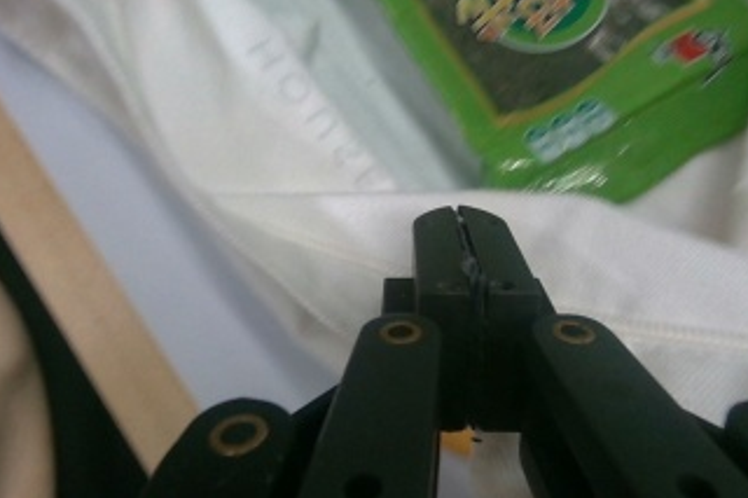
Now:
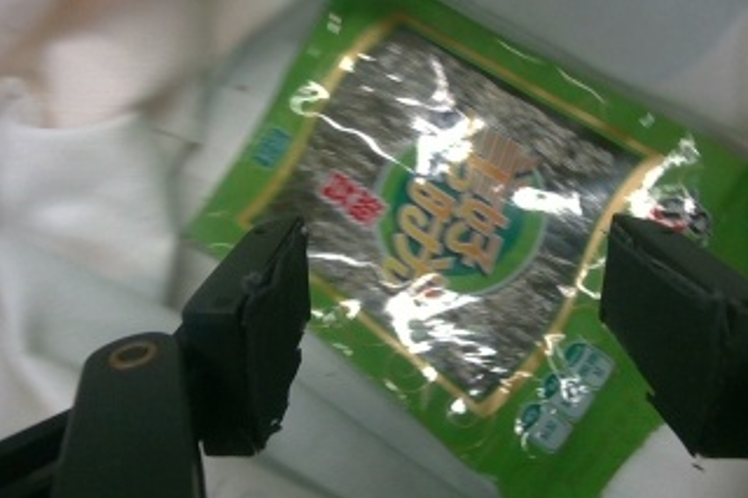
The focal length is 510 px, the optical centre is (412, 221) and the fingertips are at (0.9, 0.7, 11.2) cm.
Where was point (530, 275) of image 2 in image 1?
[573, 51]
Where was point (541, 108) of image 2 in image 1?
out of view
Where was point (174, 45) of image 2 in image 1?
out of view
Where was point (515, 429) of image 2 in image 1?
[520, 140]
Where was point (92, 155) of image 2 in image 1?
out of view
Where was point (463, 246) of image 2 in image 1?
[528, 13]
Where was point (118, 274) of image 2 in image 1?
out of view
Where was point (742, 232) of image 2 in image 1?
[744, 78]
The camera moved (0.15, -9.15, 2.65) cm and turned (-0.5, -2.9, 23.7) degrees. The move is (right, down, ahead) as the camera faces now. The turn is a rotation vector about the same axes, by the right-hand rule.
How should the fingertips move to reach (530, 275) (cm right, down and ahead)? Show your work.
In image 1: (573, 51)
Lens distortion: small
With the camera's turn undone = (573, 51) rotated by (0.5, 2.9, -23.7) degrees = (517, -13)
Disparity in y = -13 - 275 = -288 px
Pixels from centre = -13 - 221 = -234 px
Depth = (focal length × move down - pixels from centre × move ahead) / disparity = (510 × (-9.15) - (-234) × 2.65) / (-288) = (-4666.5 - (-620.1)) / (-288) = -4046.4 / (-288) = 14.1 cm
Right of the camera = (x - centre x) × depth / focal length = (530 - 412) × 14.1 / 510 = 3.3 cm
Down from the camera = (y - centre y) × depth / focal length = (275 - 221) × 14.1 / 510 = 1.5 cm
Offset = (right, down, depth) - fingertips = (3.3, 1.5, 14.1) - (0.9, 0.7, 11.2) = (2.4, 0.8, 2.9) cm
Would the fingertips close on that exact spot? no
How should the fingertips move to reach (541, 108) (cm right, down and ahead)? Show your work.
In image 1: out of view, so can't triangulate
Estimated depth ≈ 14.6 cm
Right of the camera = (x - centre x) × depth / focal length = (541 - 412) × 14.6 / 510 = 3.7 cm
Down from the camera = (y - centre y) × depth / focal length = (108 - 221) × 14.6 / 510 = -3.2 cm
Offset = (right, down, depth) - fingertips = (3.7, -3.2, 14.6) - (0.9, 0.7, 11.2) = (2.8, -3.9, 3.4) cm
Would the fingertips close on that exact spot? no
